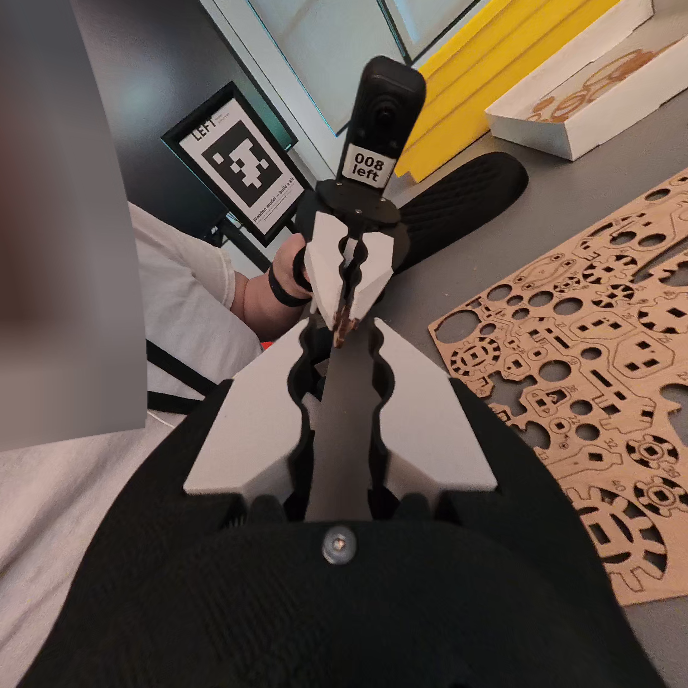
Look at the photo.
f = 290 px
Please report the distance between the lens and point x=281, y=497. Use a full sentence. Point x=281, y=497 sits 7.5 cm from the camera.
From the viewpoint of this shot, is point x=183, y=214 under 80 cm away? No.
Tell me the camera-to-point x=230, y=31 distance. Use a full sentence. Along the camera's viewing axis, point x=230, y=31 is 202.3 cm out.
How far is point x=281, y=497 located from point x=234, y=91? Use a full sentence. The straight-line distance between point x=281, y=497 and point x=234, y=91 is 94.9 cm.
